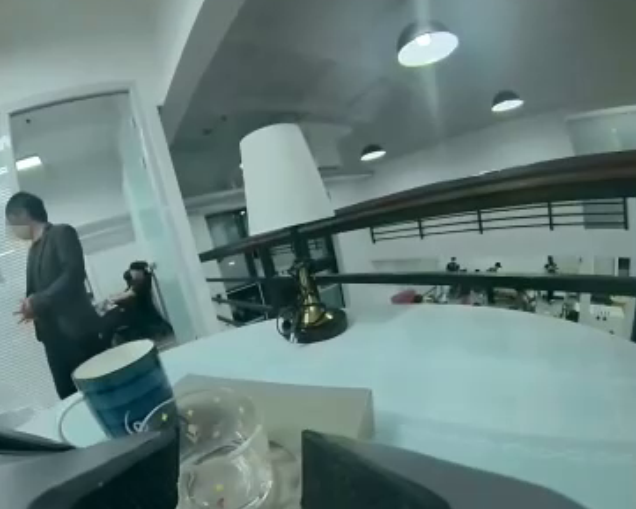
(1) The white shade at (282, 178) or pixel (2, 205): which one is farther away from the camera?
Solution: Pixel (2, 205)
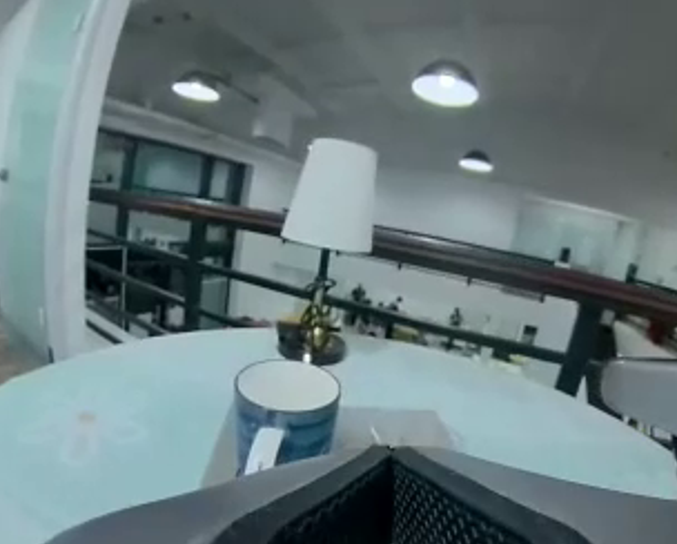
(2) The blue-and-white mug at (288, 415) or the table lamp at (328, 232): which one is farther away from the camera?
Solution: The table lamp
